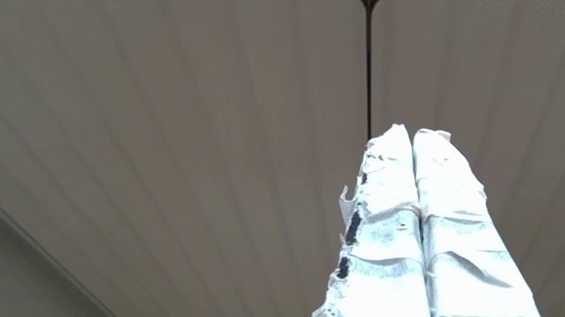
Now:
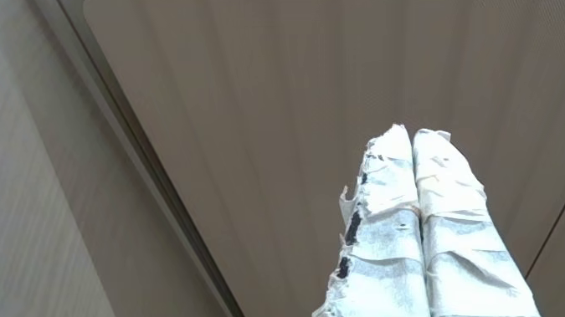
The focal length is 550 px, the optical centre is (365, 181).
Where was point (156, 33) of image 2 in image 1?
out of view
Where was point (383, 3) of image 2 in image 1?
[85, 6]
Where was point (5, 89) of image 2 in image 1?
out of view
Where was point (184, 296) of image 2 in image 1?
[33, 295]
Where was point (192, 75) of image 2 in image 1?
out of view
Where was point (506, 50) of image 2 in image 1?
[229, 51]
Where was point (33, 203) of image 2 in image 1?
out of view
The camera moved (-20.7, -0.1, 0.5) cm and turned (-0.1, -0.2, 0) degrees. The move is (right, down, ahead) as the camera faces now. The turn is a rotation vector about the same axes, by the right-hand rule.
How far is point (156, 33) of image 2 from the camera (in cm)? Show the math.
Match in image 1: out of view, so can't triangulate
Estimated depth ≈ 40.2 cm
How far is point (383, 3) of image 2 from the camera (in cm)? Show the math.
Match in image 1: (85, 6)
Lens distortion: small
With the camera's turn undone = (85, 6) rotated by (0.1, 0.2, 0) degrees = (87, 5)
Parallax in x = 87 - 383 = -296 px
Pixels from centre = 87 - 365 = -278 px
Depth = (focal length * move right - pixels from centre * move ahead) / parallax = (550 * (-20.7) - (-278) * 0.5) / (-296) = (-11385 - (-139)) / (-296) = -11246 / (-296) = 38.0 cm
